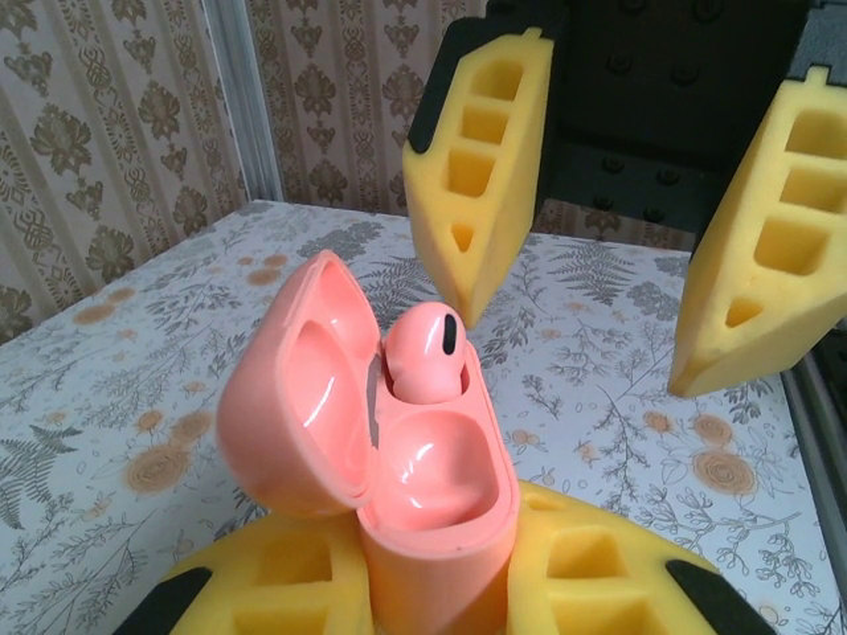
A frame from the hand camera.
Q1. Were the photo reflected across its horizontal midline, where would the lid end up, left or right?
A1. left

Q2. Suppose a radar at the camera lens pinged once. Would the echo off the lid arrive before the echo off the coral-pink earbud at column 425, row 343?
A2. yes

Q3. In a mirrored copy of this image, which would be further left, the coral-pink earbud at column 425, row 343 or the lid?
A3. the coral-pink earbud

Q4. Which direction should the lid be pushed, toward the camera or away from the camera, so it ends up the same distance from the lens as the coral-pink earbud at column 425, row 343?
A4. away from the camera

